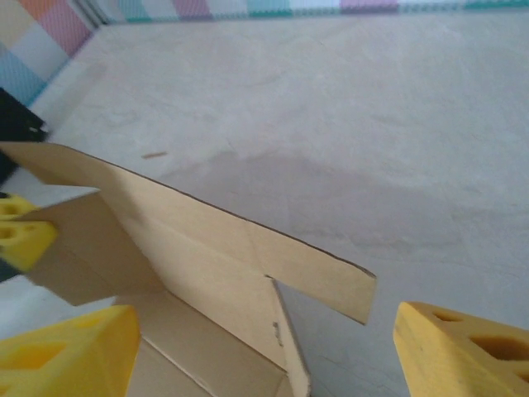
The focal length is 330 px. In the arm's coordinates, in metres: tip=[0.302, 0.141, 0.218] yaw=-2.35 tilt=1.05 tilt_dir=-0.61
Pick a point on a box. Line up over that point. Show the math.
Box: at (207, 256)
Going straight down, the gripper lands at: (338, 375)
Gap right in the image ≈ -0.065 m
Gap up in the image ≈ 0.063 m
Image right, in the arm's axes = (cos(yaw), sin(yaw)) = (cos(-2.35), sin(-2.35)) = (-0.703, -0.711)
Image up, in the arm's axes = (-sin(yaw), cos(yaw)) = (0.711, -0.703)
Move = gap right × image right + gap up × image up = -0.065 × (-0.703, -0.711) + 0.063 × (0.711, -0.703) = (0.090, 0.002) m
New position = tip + move = (0.302, 0.141) + (0.090, 0.002) = (0.392, 0.143) m
Length of the move = √(0.090² + 0.002²) = 0.090 m
Lined up already (within 0.02 m)? 0.090 ≥ 0.02, so no
